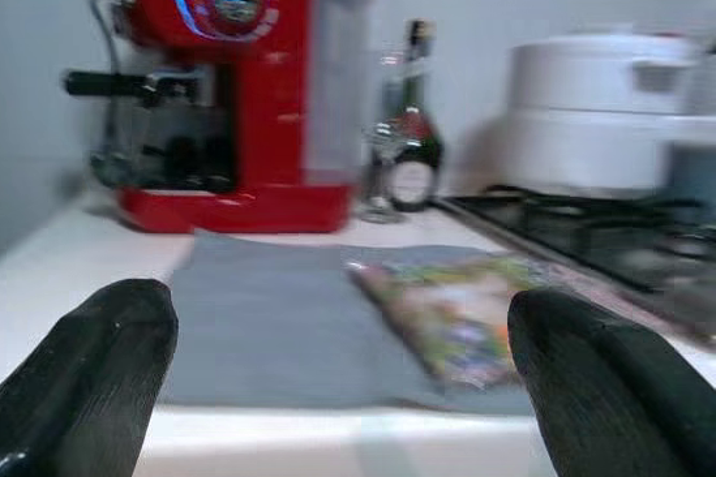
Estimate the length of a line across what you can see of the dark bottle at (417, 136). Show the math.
Actual size ≈ 23.3 cm
Opposite edges: (409, 212), (431, 25)
Size in the image = sqrt((431 - 409)^2 + (212 - 25)^2) = 188 px
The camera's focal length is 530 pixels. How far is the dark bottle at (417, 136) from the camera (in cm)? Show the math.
Distance from the camera = focal length * actual size / size in the image = 530 * 23.3 / 188 = 65.7 cm
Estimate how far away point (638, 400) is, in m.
0.07
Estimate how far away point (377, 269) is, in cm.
38.6
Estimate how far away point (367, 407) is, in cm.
26.2
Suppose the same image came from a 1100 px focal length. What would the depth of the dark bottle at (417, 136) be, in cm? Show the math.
Distance from the camera = focal length * actual size / size in the image = 1100 * 23.3 / 188 = 136.3 cm
